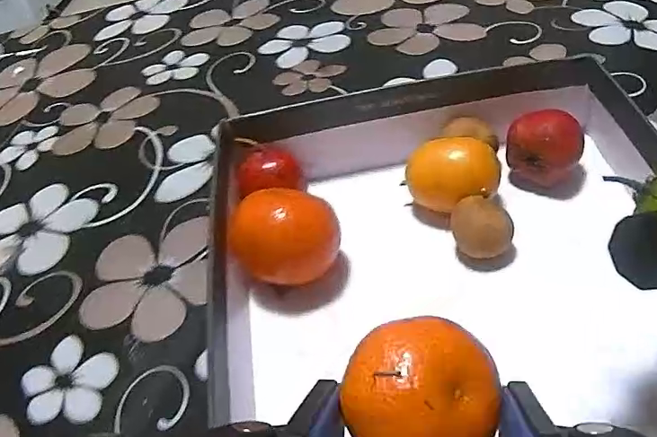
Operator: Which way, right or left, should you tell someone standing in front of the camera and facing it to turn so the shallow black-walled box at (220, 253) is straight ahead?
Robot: Right
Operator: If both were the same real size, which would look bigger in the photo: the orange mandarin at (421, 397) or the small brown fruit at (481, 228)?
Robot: The orange mandarin
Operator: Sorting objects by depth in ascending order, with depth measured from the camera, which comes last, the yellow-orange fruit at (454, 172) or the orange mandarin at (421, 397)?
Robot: The yellow-orange fruit
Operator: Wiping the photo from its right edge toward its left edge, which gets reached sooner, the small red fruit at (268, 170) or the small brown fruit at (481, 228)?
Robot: The small brown fruit
